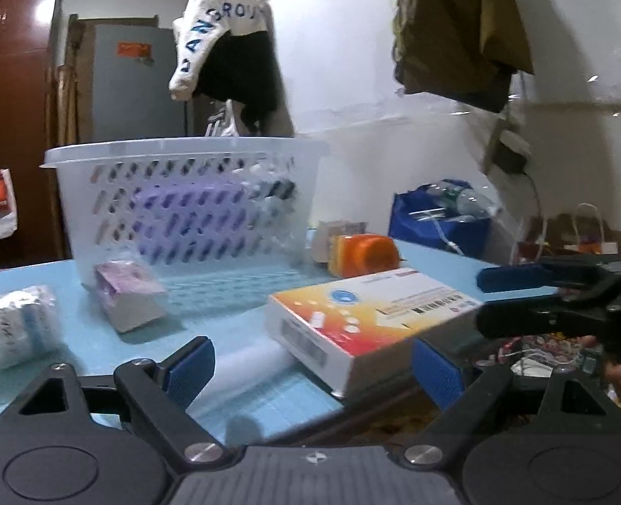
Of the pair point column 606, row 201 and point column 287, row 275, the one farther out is point column 606, row 201.
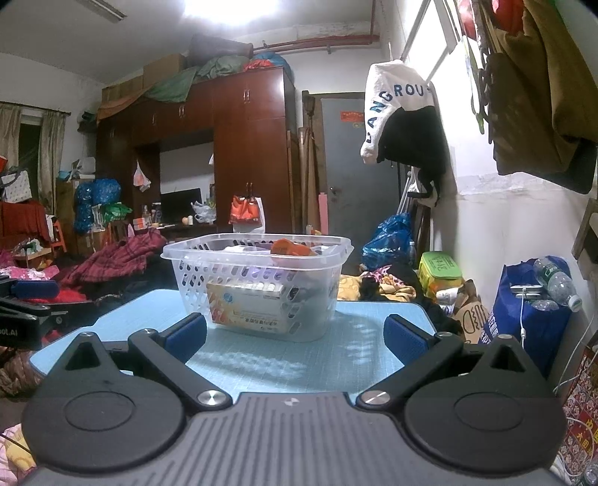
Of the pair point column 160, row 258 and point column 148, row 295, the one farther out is point column 160, row 258.
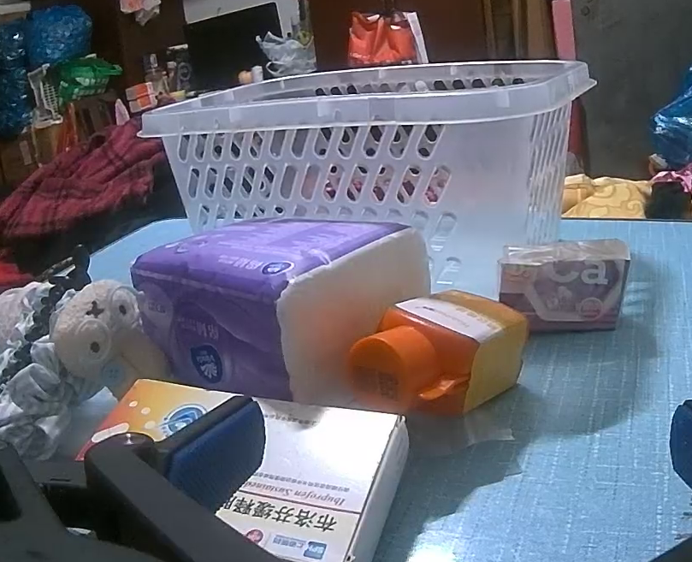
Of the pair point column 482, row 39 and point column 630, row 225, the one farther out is point column 482, row 39.
